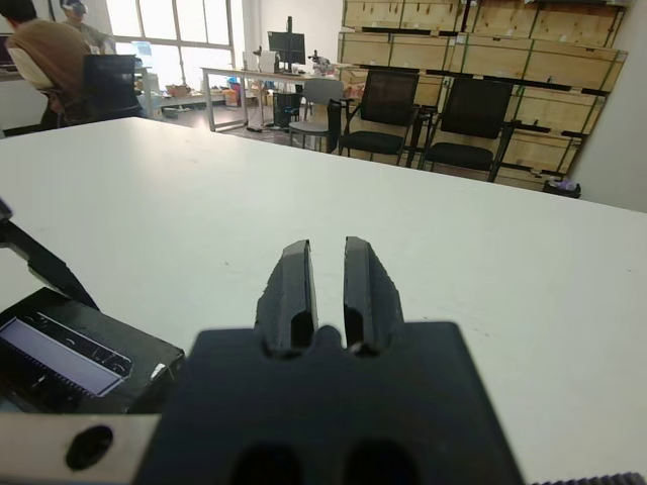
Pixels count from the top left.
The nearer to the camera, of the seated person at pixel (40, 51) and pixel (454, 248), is pixel (454, 248).
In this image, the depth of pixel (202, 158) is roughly 22.4 inches.
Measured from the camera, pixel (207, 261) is 11.2 inches away.
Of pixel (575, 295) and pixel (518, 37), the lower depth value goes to pixel (575, 295).
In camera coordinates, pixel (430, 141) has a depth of 95.9 inches.
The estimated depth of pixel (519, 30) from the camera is 90.6 inches.
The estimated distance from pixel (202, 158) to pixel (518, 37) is 106.2 inches.
